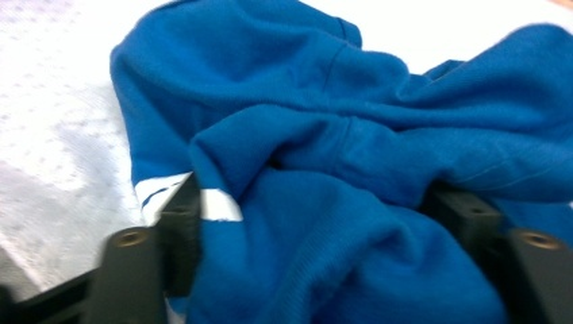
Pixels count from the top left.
distance camera to the blue garment seen at <352, 135> - 3.3 inches
pixel <34, 263> depth - 3.4 inches
pixel <107, 35> depth - 5.7 inches
